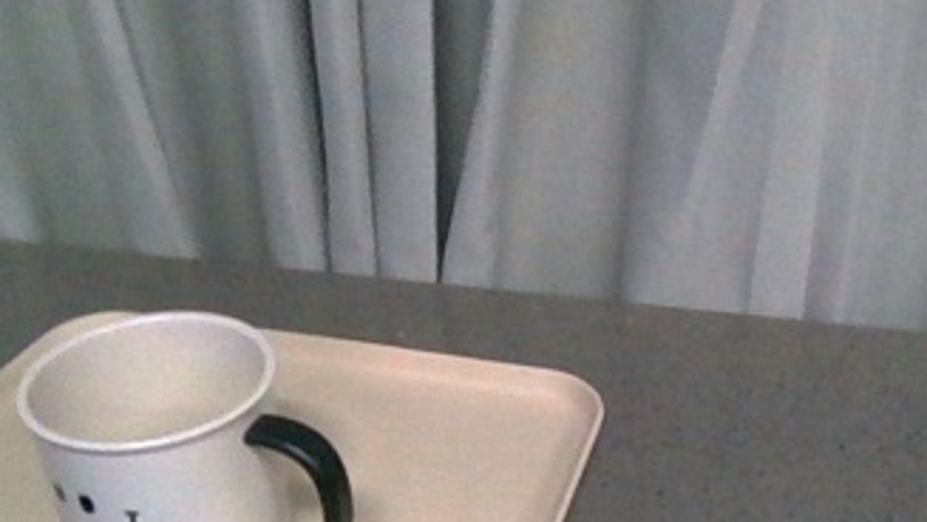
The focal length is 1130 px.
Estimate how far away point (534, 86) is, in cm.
60.3
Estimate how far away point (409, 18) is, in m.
0.587
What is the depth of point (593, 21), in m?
0.578
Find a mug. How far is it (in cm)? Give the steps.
Location: (163, 461)
Edge pixels: (56, 503), (281, 417)
Span in pixels = sqrt((281 - 56)^2 + (503 - 417)^2) = 241 px
True span: about 8.7 cm
Distance from the camera = focal length * true span / span in pixels = 1130 * 8.7 / 241 = 40.8 cm
